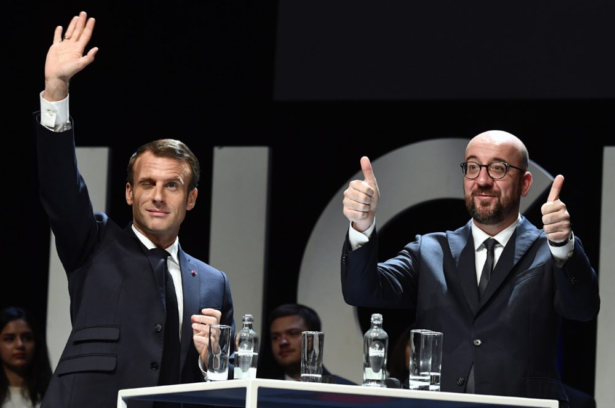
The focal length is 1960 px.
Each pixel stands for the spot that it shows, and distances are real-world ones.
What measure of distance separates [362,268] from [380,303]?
27 centimetres

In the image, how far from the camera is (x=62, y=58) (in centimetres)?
687

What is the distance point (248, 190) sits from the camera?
1230cm

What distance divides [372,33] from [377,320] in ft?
19.4

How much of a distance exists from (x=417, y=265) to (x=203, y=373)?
3.83 ft

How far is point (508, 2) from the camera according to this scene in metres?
11.3

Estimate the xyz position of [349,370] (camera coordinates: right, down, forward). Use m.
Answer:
(0.25, 1.00, 11.77)

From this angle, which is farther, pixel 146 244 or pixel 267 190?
pixel 267 190

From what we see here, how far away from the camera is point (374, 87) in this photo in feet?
38.3

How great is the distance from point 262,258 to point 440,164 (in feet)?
4.19

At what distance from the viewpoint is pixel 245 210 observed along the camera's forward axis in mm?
12281

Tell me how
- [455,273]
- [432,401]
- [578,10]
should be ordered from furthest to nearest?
[578,10] → [455,273] → [432,401]

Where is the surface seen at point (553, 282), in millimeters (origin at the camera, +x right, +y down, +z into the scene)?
(854, 275, 6805)

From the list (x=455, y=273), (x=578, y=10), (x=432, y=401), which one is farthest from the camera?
(x=578, y=10)

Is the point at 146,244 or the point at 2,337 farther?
the point at 2,337

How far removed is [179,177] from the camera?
7.55m

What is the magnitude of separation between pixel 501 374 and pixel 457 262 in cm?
62

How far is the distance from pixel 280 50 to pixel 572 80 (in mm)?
1889

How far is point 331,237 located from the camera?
39.0 feet

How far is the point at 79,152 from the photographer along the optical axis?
12828 millimetres

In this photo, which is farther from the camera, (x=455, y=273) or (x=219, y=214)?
(x=219, y=214)

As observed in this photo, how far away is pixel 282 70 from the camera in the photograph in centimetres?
1197

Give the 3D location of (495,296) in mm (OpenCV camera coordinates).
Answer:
(660, 324, 6855)
